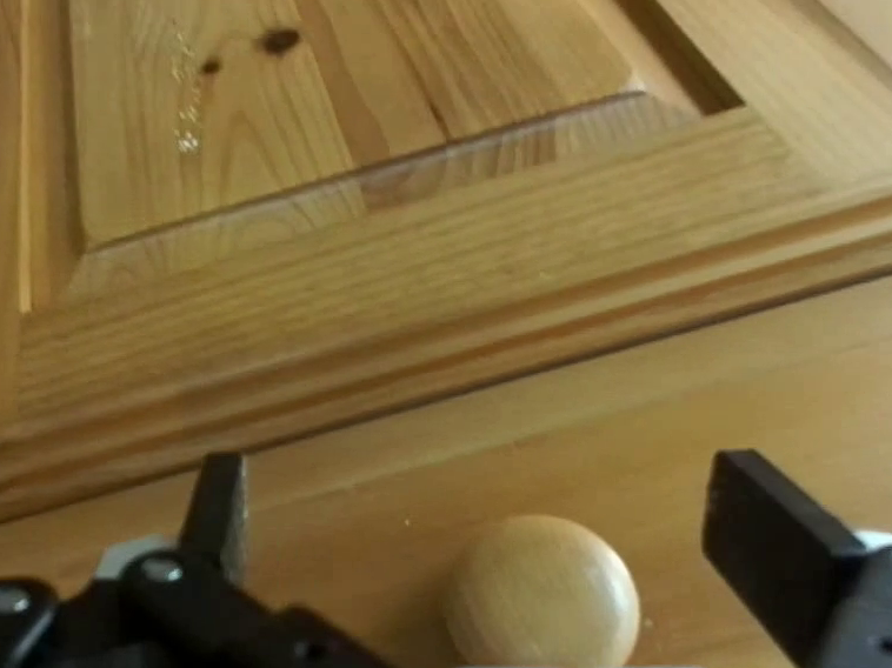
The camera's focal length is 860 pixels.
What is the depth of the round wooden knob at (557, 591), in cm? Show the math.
Real size: about 4.6 cm
Edges: (448, 588), (638, 594)
Size in the image = sqrt((638 - 448)^2 + (594 - 588)^2) = 190 px
Distance from the camera = focal length * real size / size in the image = 860 * 4.6 / 190 = 20.8 cm
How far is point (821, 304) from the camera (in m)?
0.264
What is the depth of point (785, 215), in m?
0.279
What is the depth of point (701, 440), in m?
0.247
